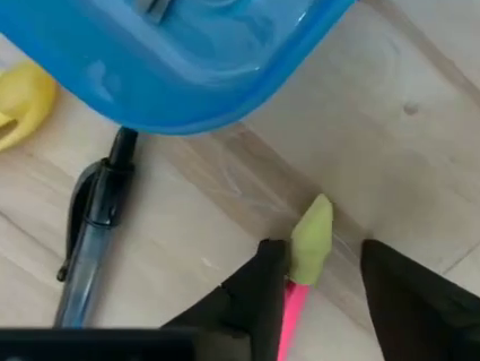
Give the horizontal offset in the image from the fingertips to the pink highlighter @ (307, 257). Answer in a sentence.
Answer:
The off-center distance of the pink highlighter @ (307, 257) from the gripper centerline is 6 mm to the left.
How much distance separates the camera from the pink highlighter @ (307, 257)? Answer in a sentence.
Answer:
Looking through the camera, the pink highlighter @ (307, 257) is about 95 mm away.
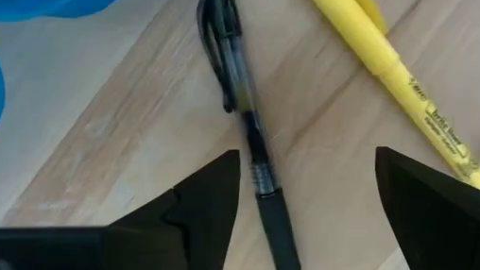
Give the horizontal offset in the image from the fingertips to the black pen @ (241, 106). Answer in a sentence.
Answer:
The off-center distance of the black pen @ (241, 106) from the gripper centerline is 23 mm to the left.
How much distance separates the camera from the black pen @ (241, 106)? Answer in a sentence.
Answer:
Looking through the camera, the black pen @ (241, 106) is about 111 mm away.
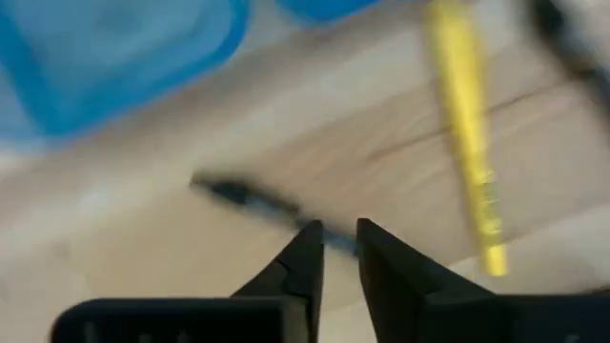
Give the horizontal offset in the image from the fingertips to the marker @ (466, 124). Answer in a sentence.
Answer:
The off-center distance of the marker @ (466, 124) from the gripper centerline is 65 mm to the right.
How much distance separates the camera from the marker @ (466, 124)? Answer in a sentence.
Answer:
Looking through the camera, the marker @ (466, 124) is about 145 mm away.
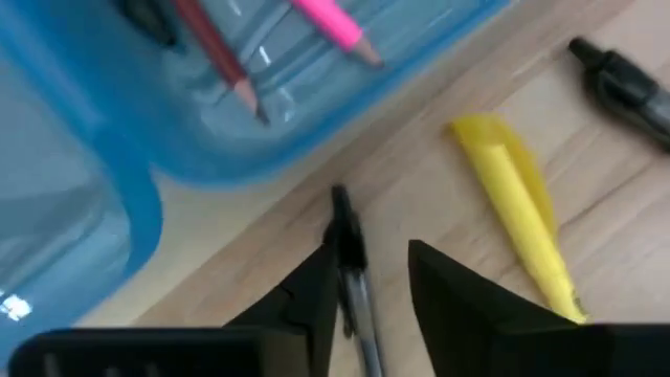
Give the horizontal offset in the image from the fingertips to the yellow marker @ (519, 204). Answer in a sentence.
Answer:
The off-center distance of the yellow marker @ (519, 204) from the gripper centerline is 47 mm to the right.
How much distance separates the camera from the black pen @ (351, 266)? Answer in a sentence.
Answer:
Looking through the camera, the black pen @ (351, 266) is about 112 mm away.
